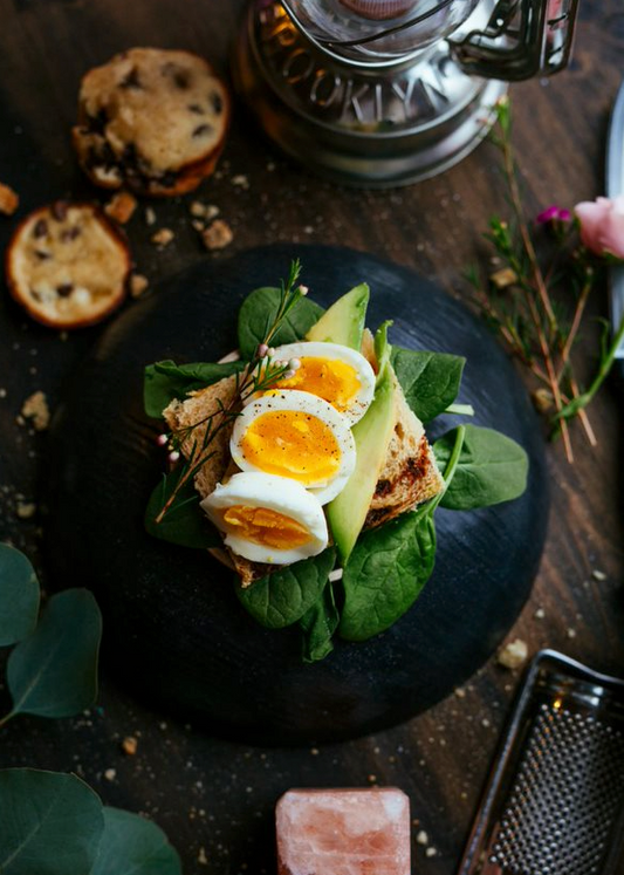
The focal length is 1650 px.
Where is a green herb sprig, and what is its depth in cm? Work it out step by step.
Pixel: (228, 411)
Endpoints: (153, 521), (299, 261)
Size in the image = sqrt((299 - 153)^2 + (521 - 261)^2) = 298 px
Real size: about 12.9 cm
Distance = focal length * real size / size in the image = 1650 * 12.9 / 298 = 71.4 cm
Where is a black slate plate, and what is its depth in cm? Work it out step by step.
Pixel: (198, 596)
Endpoints: (72, 385), (482, 660)
Size in the image = sqrt((482 - 72)^2 + (660 - 385)^2) = 494 px
Real size: about 23.6 cm
Distance = focal length * real size / size in the image = 1650 * 23.6 / 494 = 78.8 cm
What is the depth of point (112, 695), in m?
0.847
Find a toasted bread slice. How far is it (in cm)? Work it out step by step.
Pixel: (392, 482)
Endpoints: (182, 446), (441, 479)
Size in the image = sqrt((441 - 182)^2 + (479 - 446)^2) = 261 px
Real size: about 11.4 cm
Distance = focal length * real size / size in the image = 1650 * 11.4 / 261 = 72.1 cm
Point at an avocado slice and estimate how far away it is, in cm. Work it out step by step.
Pixel: (367, 467)
Endpoints: (341, 561), (390, 367)
Size in the image = sqrt((390 - 341)^2 + (561 - 367)^2) = 200 px
Real size: about 8.5 cm
Distance = focal length * real size / size in the image = 1650 * 8.5 / 200 = 70.1 cm
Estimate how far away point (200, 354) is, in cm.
77.5
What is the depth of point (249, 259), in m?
0.808
